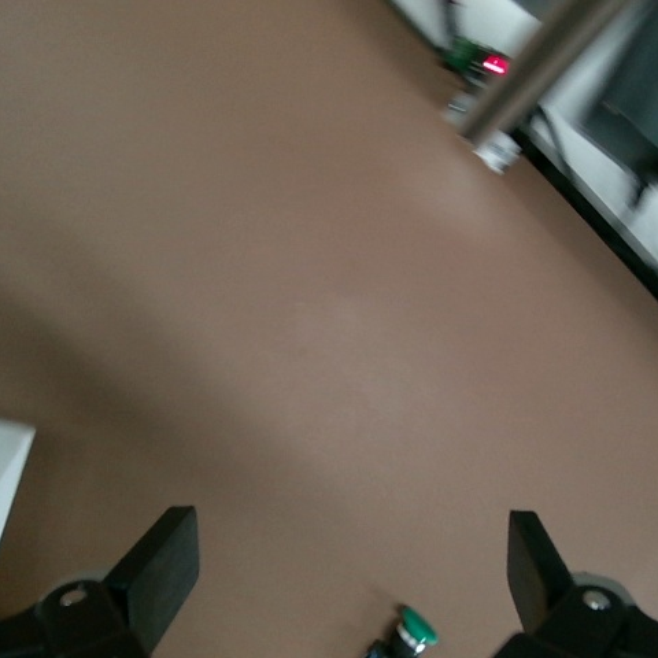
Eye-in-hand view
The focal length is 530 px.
[request] how much left or right till im lined up with the green cap at (417,629)
I need it in centimetres.
[reply] Right 3.5 cm
[request] Robot self-check: advance 40 cm in gripper direction; still short of the green cap at (417,629)?
[reply] No
